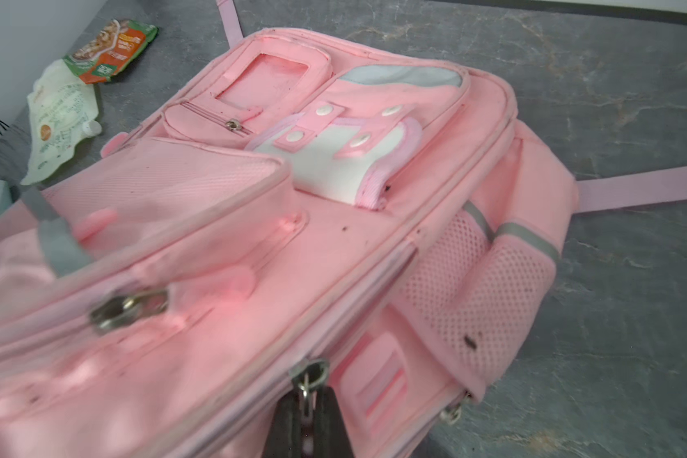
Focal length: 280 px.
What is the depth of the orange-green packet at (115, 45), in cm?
45.3
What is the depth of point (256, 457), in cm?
8.4
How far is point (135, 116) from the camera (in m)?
0.417
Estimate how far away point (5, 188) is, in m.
0.433
